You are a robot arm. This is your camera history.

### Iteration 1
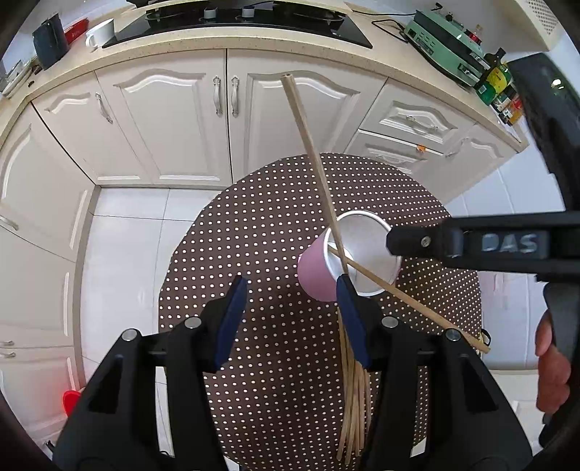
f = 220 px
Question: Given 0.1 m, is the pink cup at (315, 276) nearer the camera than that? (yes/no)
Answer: no

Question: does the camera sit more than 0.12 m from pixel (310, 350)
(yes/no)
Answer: yes

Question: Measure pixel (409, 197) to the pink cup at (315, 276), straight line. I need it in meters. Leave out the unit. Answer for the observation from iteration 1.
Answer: 0.259


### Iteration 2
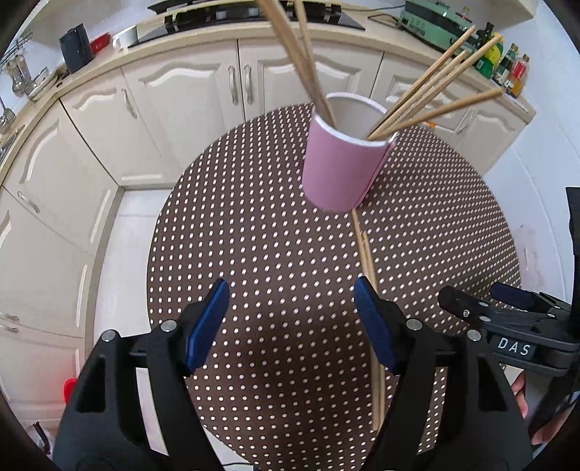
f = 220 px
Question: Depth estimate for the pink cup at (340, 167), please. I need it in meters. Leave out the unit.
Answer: 0.190

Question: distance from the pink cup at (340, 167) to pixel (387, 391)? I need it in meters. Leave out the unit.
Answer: 0.225

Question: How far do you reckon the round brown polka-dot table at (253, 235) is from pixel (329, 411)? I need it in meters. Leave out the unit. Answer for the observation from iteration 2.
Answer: 0.199

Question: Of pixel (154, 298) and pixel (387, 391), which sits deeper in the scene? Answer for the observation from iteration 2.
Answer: pixel (154, 298)

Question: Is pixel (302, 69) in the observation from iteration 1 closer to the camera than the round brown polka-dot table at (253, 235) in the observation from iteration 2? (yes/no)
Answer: no

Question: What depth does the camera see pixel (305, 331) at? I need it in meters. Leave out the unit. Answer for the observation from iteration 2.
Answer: 0.193

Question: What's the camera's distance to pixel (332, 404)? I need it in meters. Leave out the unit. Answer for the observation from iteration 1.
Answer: 0.222

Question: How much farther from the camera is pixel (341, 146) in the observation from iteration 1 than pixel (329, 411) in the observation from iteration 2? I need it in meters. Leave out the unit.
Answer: 0.574

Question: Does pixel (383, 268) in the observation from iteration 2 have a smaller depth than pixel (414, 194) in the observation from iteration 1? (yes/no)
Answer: yes

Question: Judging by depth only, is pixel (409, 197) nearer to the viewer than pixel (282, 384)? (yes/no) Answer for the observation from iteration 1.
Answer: no

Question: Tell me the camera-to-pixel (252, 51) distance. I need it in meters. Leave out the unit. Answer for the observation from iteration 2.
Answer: 0.466

